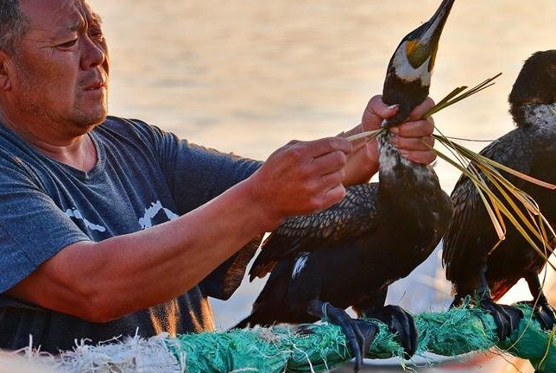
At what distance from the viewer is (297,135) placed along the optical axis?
20657 millimetres

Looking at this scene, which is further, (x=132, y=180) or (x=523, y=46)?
(x=523, y=46)

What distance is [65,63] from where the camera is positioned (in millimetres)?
5289

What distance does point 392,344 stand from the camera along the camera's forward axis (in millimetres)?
5112

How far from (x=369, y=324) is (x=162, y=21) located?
99.3ft

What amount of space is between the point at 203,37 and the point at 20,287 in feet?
90.6

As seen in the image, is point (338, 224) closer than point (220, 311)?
Yes

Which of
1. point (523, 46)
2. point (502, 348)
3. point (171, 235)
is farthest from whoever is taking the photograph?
point (523, 46)

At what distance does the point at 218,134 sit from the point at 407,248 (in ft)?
51.1

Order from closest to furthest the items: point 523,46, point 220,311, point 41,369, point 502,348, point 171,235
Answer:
point 41,369
point 171,235
point 502,348
point 220,311
point 523,46

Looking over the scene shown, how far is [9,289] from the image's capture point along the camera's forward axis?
476 cm

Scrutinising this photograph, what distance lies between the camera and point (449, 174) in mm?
14321

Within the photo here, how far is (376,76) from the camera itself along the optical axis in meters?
26.0

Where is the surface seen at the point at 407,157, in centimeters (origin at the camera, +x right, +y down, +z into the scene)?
(30, -7, 530)

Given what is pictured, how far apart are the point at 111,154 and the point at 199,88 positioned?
1929 centimetres

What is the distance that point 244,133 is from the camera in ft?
69.3

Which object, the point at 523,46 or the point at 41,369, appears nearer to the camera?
the point at 41,369

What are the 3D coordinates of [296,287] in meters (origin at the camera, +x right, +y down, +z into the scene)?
(0.05, 0.25, 5.61)

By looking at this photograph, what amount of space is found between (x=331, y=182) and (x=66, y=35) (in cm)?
107

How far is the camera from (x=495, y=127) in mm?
20702

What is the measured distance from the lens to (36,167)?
17.0 feet

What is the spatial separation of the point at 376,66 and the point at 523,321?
21.5 meters

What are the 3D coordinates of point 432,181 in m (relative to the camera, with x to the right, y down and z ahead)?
(0.36, -0.01, 5.34)
